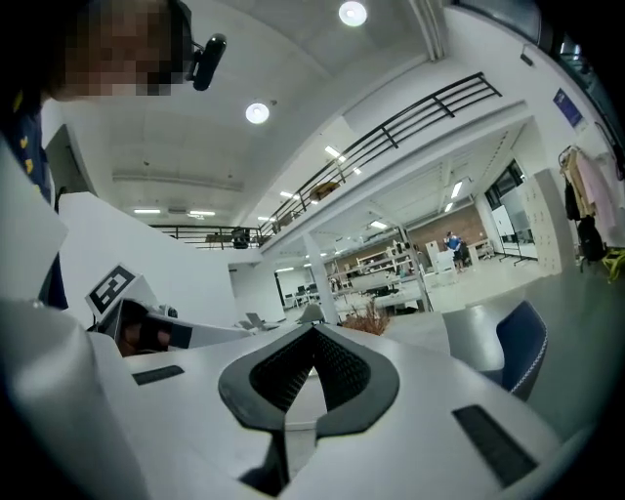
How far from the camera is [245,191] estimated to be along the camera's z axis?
5956mm

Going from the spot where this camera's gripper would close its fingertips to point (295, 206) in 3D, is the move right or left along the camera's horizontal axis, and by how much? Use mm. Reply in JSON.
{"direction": "left", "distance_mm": 516}

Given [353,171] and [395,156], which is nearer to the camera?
[395,156]

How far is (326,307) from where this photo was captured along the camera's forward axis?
3324 millimetres

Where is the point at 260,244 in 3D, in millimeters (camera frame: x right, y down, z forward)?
(-2031, -390, 5609)

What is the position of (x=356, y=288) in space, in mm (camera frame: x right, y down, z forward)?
(920, 697, 2905)

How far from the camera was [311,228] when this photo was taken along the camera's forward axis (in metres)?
3.620

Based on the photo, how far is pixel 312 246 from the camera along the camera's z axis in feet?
11.872

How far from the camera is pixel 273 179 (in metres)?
5.186

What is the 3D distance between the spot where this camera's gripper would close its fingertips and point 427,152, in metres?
3.051

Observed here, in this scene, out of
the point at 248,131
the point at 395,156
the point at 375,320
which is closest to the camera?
the point at 375,320

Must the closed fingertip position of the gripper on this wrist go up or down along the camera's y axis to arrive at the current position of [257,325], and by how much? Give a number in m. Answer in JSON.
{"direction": "down", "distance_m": 0.791}

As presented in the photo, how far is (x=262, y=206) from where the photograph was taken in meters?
6.980

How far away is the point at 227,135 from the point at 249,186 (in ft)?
7.716

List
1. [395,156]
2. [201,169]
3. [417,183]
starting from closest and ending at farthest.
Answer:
1. [395,156]
2. [417,183]
3. [201,169]

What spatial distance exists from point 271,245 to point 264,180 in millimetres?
2701

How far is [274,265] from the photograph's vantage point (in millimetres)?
6488

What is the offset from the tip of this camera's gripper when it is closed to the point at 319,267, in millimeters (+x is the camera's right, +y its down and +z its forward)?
(194, 246, 3373)

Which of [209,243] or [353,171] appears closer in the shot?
[353,171]

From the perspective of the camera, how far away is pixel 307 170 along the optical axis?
18.347 feet

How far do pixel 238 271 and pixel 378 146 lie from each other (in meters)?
5.783

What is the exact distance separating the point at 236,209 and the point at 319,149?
15.970ft

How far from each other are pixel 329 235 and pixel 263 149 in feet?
12.387

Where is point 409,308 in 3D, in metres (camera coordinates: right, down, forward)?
(1.888, 1.036, 2.459)

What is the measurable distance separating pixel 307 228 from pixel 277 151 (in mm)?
2938

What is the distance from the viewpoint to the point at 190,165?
12.733 feet

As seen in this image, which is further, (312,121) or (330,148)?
(330,148)
